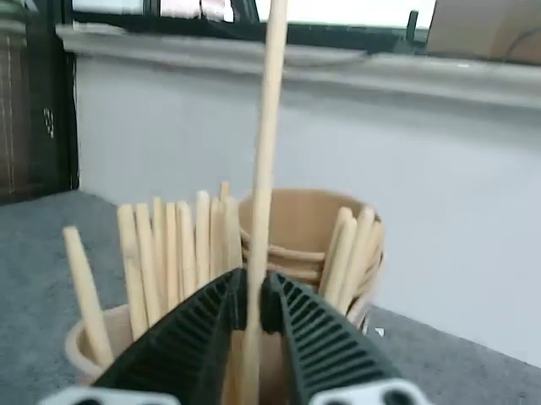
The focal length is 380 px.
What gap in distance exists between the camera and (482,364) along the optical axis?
35.8 centimetres

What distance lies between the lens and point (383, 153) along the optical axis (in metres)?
0.389

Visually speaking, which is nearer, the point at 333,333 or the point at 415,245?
the point at 333,333

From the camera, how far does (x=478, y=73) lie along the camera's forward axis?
311 mm

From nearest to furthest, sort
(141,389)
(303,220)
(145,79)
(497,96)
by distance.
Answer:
(141,389) → (303,220) → (497,96) → (145,79)

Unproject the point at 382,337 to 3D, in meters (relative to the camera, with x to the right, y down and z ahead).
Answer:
(0.102, 0.133, 0.380)

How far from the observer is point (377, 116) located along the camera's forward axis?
384 millimetres

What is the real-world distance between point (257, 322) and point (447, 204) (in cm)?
30.2

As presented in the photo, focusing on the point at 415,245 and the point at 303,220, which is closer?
the point at 303,220

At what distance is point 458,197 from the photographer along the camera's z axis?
1.194 feet

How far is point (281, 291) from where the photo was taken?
0.359ft

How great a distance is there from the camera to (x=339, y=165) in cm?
41.5

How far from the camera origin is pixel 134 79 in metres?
0.531

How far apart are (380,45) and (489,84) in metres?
0.099

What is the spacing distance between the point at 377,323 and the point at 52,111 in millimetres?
554

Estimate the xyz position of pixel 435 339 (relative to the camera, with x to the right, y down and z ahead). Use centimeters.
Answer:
(15.7, 13.8, 38.6)

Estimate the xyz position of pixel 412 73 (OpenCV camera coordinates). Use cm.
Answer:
(11.6, -11.4, 33.6)

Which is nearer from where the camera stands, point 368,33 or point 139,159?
point 368,33

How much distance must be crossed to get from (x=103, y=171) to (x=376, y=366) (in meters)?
0.608

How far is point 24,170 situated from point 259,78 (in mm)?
408

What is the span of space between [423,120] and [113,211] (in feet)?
1.477

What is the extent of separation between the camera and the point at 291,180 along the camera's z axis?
0.448m

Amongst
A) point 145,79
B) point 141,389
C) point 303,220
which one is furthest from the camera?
point 145,79
